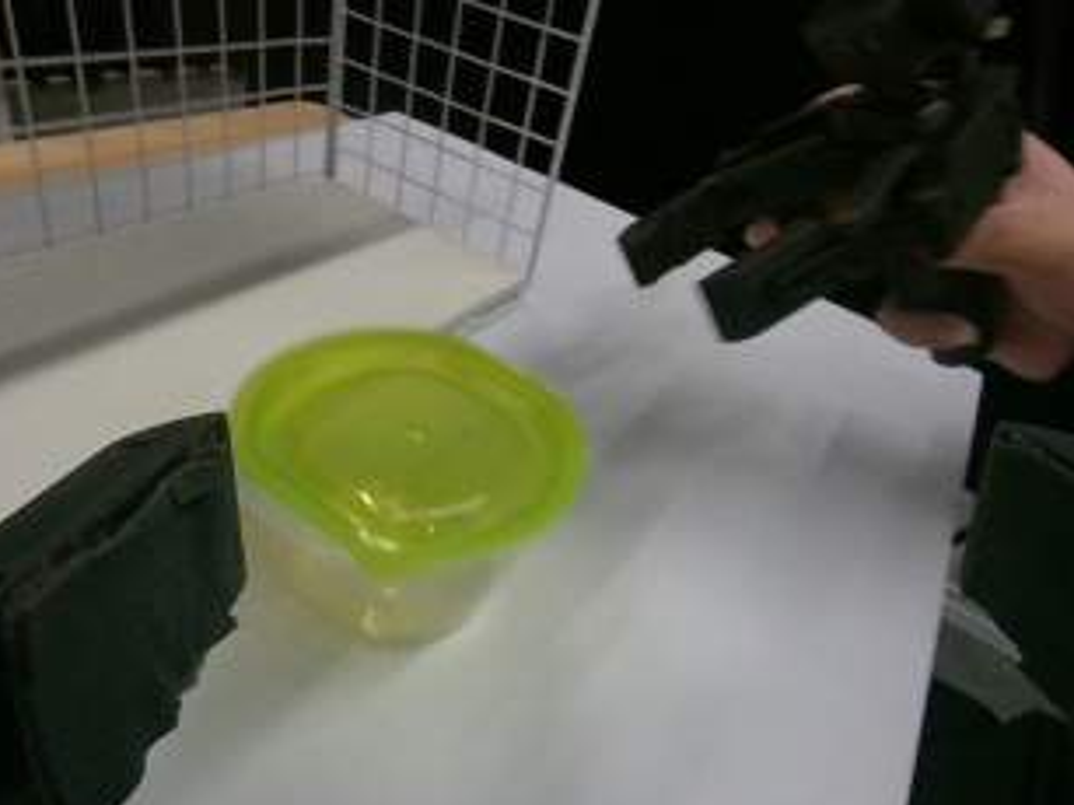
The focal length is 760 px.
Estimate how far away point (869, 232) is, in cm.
25.3
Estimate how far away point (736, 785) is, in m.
0.23
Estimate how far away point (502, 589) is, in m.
0.27
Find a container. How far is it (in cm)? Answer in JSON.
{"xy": [404, 456], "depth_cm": 22.9}
